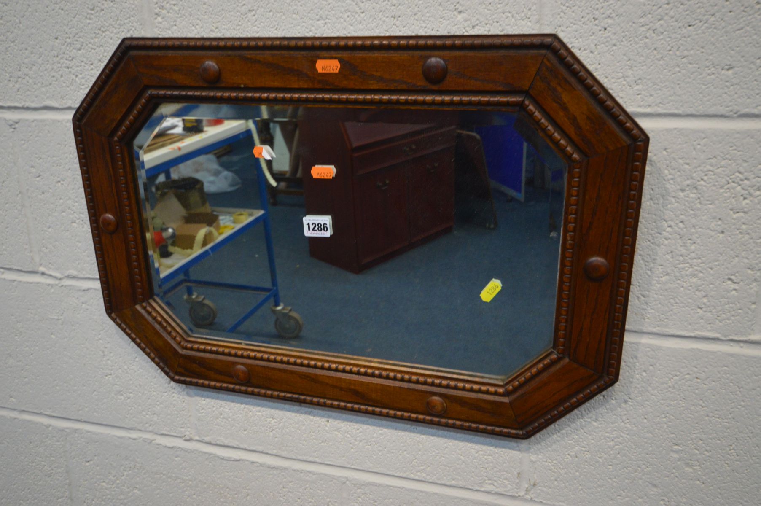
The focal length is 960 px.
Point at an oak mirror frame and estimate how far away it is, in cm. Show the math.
Pixel: (397, 85)
Endpoints: (82, 158), (630, 254)
Size in the image = sqrt((630 - 82)**2 + (254 - 158)**2) = 556 px
Actual size ~ 66.0 cm
Depth = focal length * actual size / size in the image = 960 * 66.0 / 556 = 114.0 cm
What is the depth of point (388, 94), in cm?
110.6
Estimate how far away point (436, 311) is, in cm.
119.4
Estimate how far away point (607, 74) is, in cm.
105.4
